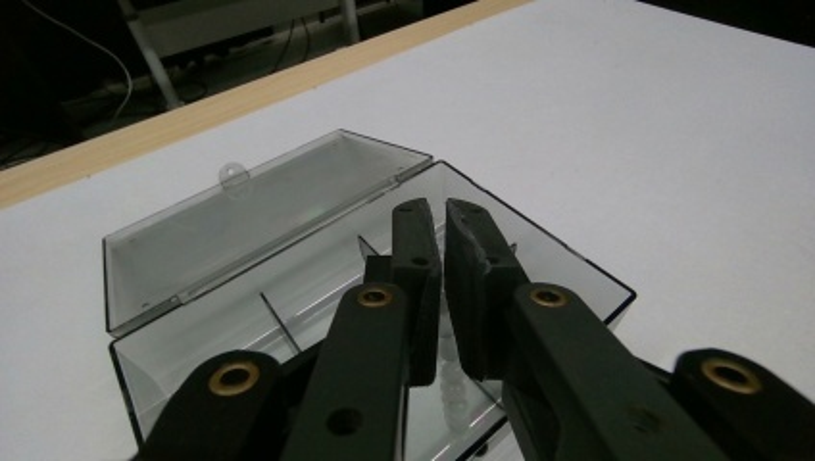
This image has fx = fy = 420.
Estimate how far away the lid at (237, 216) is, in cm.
25.9
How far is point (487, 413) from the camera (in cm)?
18.2
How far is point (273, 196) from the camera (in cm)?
29.0
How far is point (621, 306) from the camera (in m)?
0.17
